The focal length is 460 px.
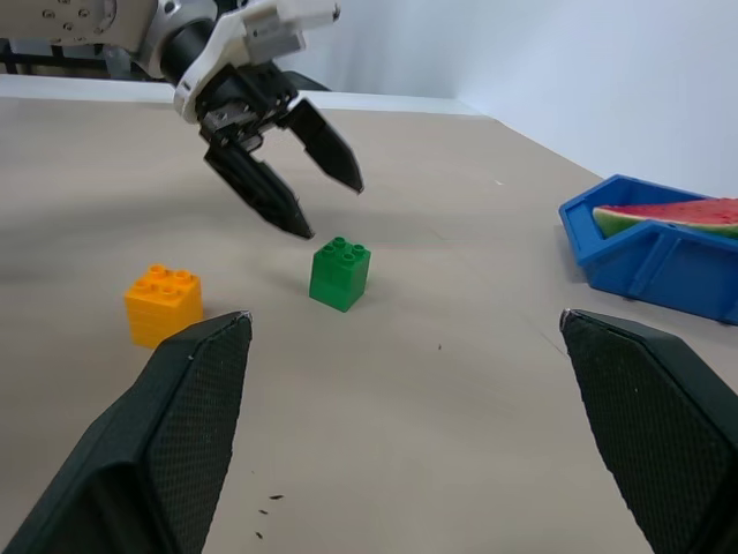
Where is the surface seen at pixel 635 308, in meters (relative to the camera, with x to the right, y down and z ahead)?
(0.224, 0.027, 0.377)

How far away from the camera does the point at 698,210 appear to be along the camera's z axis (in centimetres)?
41.2

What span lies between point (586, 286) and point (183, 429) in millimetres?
391

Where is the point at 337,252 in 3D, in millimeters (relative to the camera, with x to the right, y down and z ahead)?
(-19, -16, 304)

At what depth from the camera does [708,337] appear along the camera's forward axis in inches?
14.07

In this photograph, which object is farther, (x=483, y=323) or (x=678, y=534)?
(x=483, y=323)

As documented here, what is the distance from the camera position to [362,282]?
0.317 m

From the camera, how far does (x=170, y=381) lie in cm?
6.7

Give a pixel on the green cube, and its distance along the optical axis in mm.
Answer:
[340,274], 296 mm

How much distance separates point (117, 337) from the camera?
259 mm

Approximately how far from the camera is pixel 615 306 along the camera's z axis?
0.375m

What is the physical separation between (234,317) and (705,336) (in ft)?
1.305

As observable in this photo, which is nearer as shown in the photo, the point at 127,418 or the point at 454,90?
the point at 127,418

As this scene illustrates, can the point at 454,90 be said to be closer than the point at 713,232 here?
No

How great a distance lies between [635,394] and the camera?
0.075 meters

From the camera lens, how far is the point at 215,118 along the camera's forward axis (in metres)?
0.265

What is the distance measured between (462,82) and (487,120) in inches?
4.52

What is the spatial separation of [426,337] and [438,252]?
119mm
